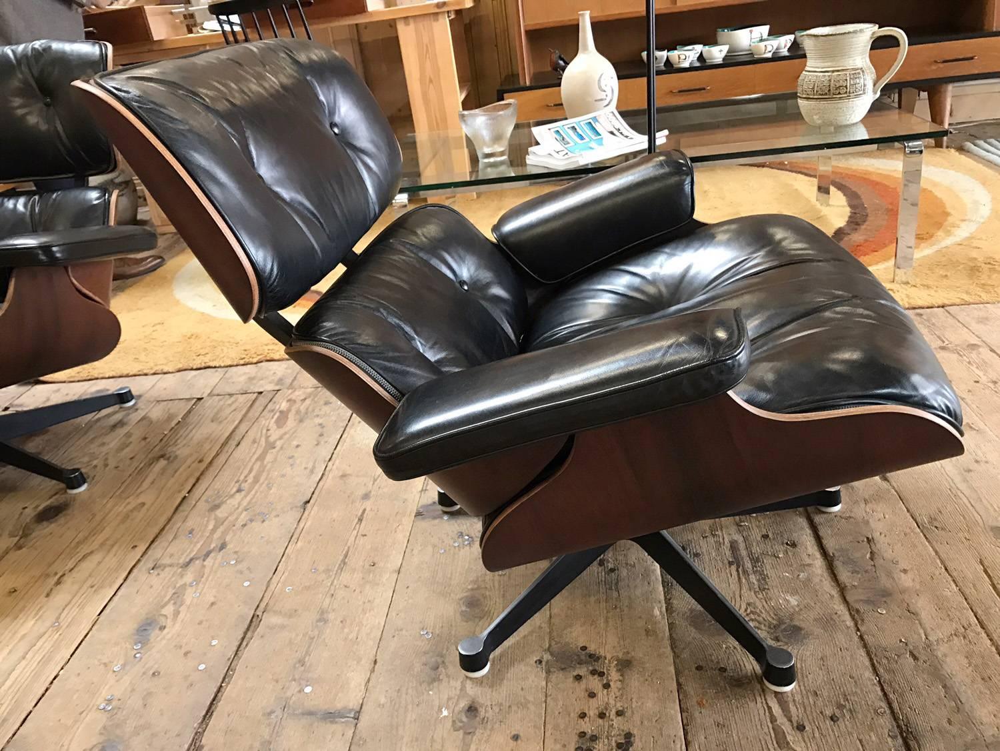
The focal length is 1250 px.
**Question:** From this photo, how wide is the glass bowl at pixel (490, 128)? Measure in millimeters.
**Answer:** Probably around 120 millimeters.

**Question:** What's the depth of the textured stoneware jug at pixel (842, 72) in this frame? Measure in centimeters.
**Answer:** About 234.1 centimeters from the camera.

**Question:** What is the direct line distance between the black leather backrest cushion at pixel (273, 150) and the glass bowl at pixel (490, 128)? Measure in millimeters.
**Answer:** Around 902 millimeters.

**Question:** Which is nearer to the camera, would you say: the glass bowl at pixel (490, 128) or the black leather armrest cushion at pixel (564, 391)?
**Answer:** It looks like the black leather armrest cushion is nearer.

